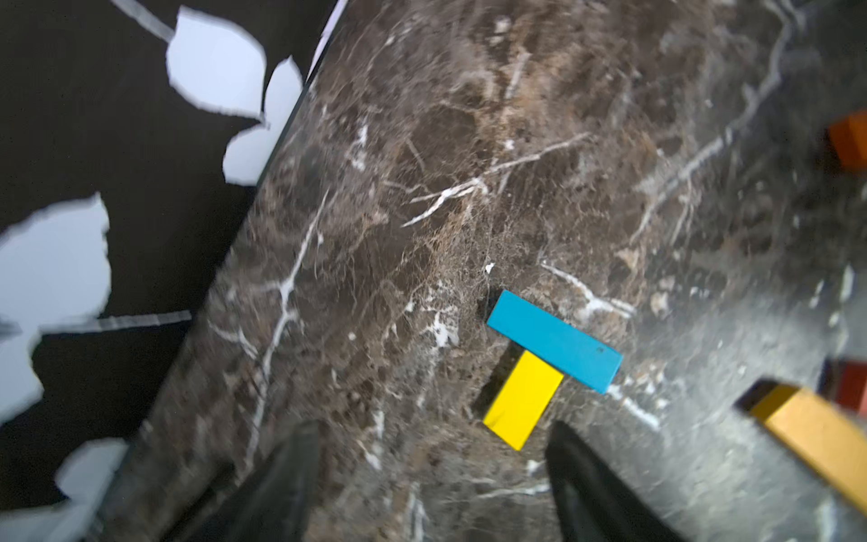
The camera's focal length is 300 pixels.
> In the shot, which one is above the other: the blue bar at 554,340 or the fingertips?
the blue bar at 554,340
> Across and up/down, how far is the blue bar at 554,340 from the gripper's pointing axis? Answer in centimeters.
right by 9 and down by 6
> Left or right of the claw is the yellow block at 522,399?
right
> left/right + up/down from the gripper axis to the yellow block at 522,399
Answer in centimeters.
right by 7 and down by 9
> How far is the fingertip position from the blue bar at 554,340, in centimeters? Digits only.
15
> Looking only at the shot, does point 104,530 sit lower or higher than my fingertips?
lower
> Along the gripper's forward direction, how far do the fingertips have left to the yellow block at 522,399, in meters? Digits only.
0.09
